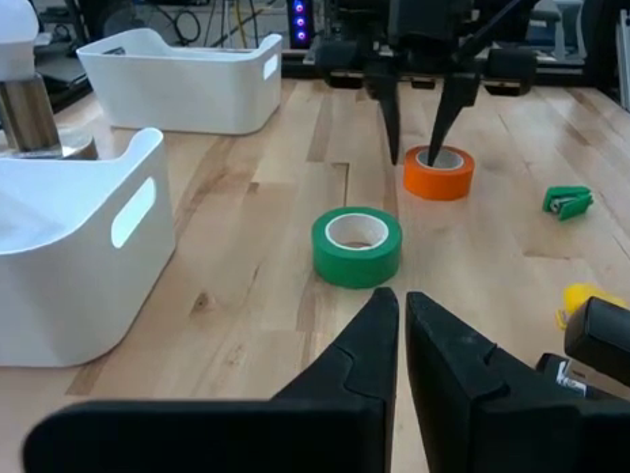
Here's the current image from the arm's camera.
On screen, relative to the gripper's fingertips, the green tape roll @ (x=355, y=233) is higher.
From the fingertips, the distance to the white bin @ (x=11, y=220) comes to 333 mm.
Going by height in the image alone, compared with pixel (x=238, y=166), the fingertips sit lower.
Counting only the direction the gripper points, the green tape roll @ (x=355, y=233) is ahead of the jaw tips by 201 mm.
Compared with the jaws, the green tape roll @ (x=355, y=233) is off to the left.
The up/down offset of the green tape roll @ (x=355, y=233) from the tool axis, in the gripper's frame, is 53 mm down.
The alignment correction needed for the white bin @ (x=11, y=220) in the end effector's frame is 263 mm left and 43 mm down.
